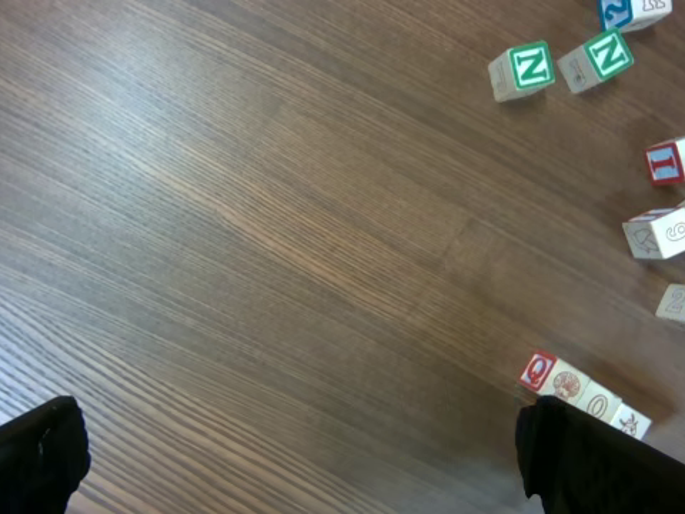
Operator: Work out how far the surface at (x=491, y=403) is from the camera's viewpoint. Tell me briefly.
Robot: The surface at (x=491, y=403) is at a depth of 36.7 centimetres.
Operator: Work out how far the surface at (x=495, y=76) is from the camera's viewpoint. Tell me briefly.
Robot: The surface at (x=495, y=76) is at a depth of 35.3 centimetres.
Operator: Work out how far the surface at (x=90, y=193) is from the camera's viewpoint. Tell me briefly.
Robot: The surface at (x=90, y=193) is at a depth of 31.5 centimetres.
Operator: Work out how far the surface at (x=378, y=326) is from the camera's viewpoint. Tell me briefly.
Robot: The surface at (x=378, y=326) is at a depth of 35.1 centimetres.
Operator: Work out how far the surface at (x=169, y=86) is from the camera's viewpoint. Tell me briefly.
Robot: The surface at (x=169, y=86) is at a depth of 32.2 centimetres.
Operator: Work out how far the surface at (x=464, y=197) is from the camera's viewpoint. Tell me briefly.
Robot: The surface at (x=464, y=197) is at a depth of 35.9 centimetres.
